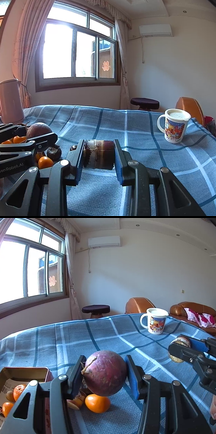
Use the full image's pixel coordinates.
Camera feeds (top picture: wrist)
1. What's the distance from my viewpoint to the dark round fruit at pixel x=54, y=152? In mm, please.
The camera is 212 mm from the dark round fruit at pixel x=54, y=152.
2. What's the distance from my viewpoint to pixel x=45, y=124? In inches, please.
About 5.9 in.
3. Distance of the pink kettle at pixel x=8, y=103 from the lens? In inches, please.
13.4 in or so.
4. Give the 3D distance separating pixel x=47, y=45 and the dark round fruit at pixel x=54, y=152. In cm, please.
Around 146.1 cm.
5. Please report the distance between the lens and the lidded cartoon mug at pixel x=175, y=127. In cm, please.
The camera is 28.0 cm from the lidded cartoon mug at pixel x=175, y=127.
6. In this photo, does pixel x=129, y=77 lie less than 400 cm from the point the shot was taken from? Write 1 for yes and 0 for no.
1
